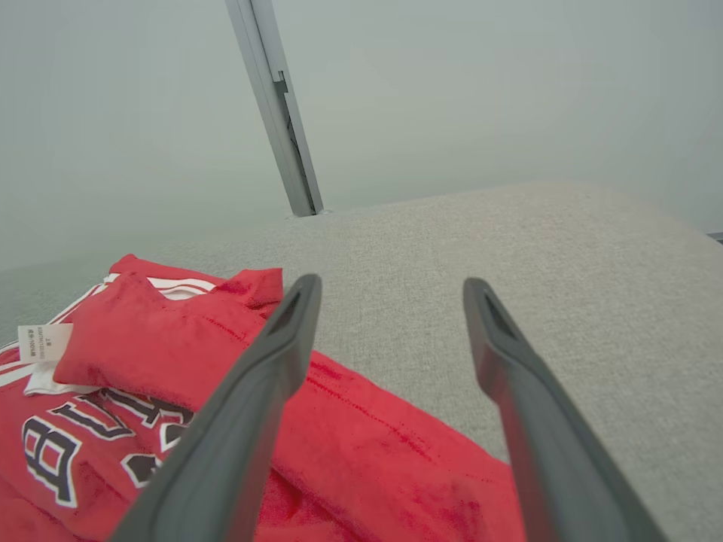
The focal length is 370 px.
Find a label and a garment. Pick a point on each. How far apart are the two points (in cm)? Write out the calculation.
Label: at (41, 339), depth ~ 22.5 cm
Garment: at (379, 476), depth ~ 15.3 cm
Offset in the image plane ~ 22.1 cm
Depth offset = 22.5 - 15.3 = 7.2 cm
Total distance = sqrt(offset in the image plane**2 + depth offset**2) = sqrt(22.1**2 + 7.2**2) = 23.2 cm
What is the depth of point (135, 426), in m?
0.199
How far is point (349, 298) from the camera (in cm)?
27.4
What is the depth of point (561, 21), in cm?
56.6
